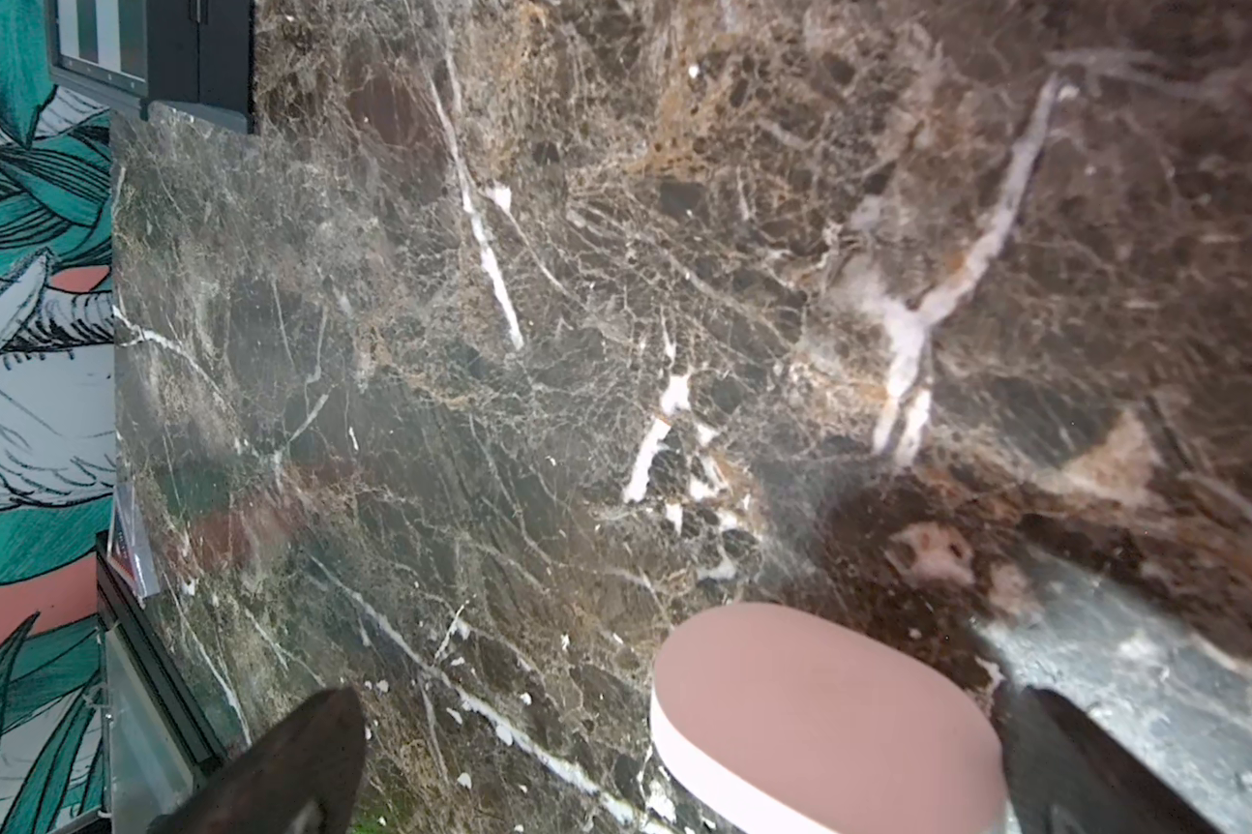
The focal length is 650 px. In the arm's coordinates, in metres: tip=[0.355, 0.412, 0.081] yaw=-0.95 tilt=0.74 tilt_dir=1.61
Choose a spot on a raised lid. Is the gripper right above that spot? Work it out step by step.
Raised lid: pixel (822, 737)
Where the gripper would land: (760, 650)
Gap right in the image ≈ 0.015 m
Gap up in the image ≈ -0.007 m
Image right, in the arm's axes = (cos(yaw), sin(yaw)) = (cos(-0.95), sin(-0.95)) = (0.582, -0.813)
Image up, in the arm's axes = (-sin(yaw), cos(yaw)) = (0.813, 0.582)
Move = gap right × image right + gap up × image up = 0.015 × (0.582, -0.813) + (-0.007) × (0.813, 0.582) = (0.003, -0.016) m
Target = tip + move = (0.355, 0.412) + (0.003, -0.016) = (0.358, 0.396) m
Length of the move = √(0.003² + (-0.016)²) = 0.016 m
Lined up (within 0.02 m)? 0.016 < 0.02, so yes
